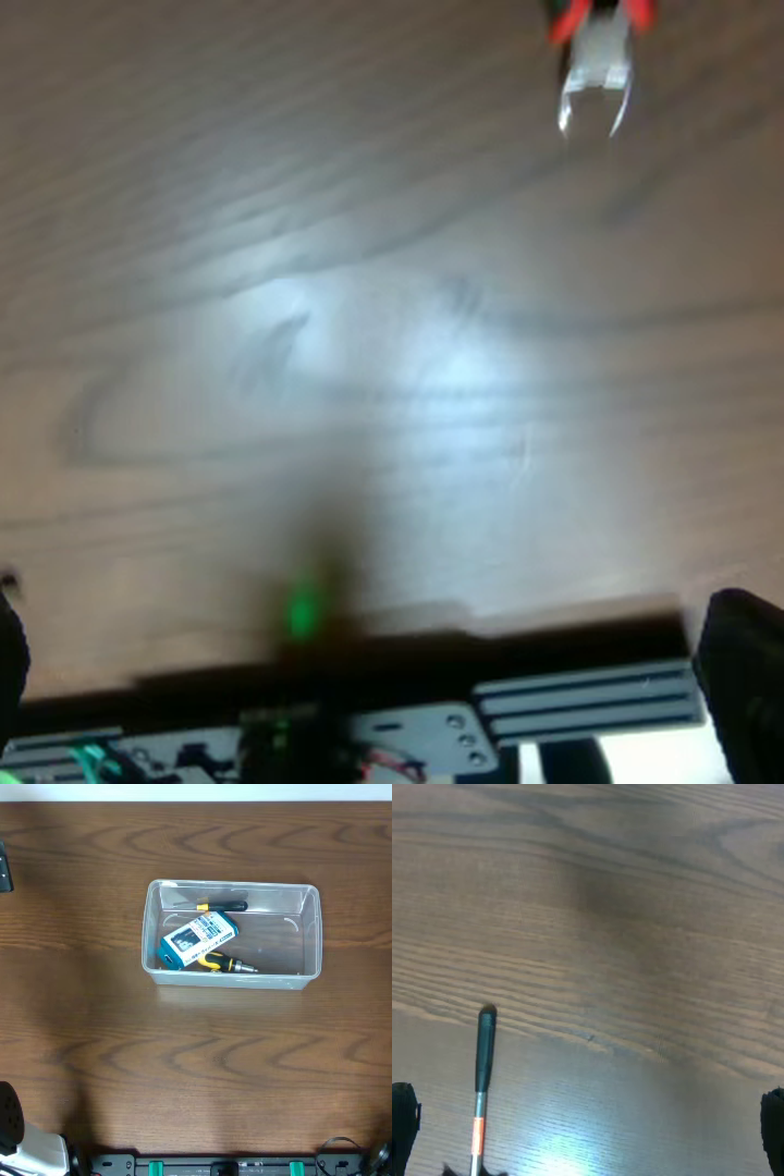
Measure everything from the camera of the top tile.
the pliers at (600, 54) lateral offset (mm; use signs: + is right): 62
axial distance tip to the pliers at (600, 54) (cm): 13
